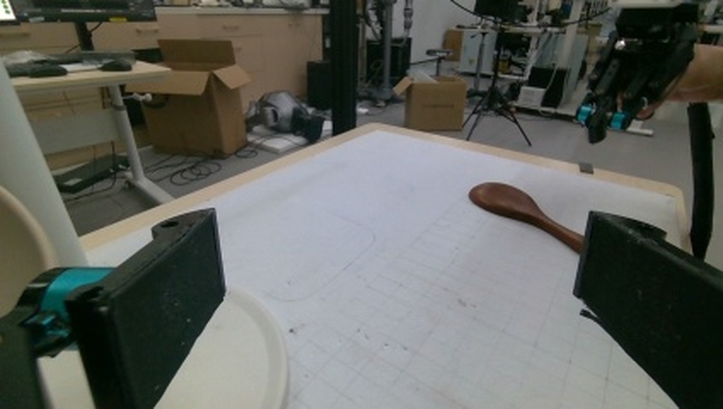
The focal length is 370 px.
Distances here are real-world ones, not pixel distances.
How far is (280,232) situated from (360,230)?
3.54 inches

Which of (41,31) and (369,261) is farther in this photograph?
(41,31)

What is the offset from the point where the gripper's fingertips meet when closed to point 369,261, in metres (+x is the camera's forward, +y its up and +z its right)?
(0.257, -0.050, -0.002)

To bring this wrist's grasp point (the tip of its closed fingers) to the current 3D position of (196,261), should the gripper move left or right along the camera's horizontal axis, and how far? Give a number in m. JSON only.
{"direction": "left", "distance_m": 0.045}

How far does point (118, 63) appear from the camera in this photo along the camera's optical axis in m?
1.371

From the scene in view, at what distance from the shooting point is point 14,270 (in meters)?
0.117

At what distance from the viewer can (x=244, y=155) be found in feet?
7.829

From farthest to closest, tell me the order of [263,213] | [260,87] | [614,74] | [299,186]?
1. [260,87]
2. [299,186]
3. [263,213]
4. [614,74]

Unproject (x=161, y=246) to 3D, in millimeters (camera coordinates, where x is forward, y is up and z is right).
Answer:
(71, -8, -38)

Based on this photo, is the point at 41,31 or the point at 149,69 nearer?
the point at 149,69

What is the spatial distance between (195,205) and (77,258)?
297 mm

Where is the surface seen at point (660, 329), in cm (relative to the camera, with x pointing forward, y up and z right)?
(6.8, -2.3, 5.5)

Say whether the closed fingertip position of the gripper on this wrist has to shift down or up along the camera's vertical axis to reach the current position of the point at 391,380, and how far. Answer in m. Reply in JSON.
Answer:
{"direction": "down", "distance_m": 0.114}

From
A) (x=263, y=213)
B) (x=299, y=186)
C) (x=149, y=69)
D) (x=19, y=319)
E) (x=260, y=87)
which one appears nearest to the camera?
(x=19, y=319)

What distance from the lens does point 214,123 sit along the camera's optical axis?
7.294 feet

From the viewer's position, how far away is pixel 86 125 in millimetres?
1648

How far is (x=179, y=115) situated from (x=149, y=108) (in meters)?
0.209

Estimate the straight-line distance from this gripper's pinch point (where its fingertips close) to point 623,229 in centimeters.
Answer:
5.8

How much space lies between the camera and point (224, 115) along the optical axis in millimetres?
2250

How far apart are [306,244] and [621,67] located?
36.6cm

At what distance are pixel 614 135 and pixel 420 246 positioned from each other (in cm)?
324.1

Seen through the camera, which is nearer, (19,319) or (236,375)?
(19,319)

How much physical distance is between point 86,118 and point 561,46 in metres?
3.657

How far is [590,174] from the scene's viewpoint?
2.047ft

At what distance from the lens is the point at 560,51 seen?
3345 mm

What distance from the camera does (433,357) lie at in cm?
27.1

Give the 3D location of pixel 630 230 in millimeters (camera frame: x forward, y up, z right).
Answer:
(77, -6, 56)
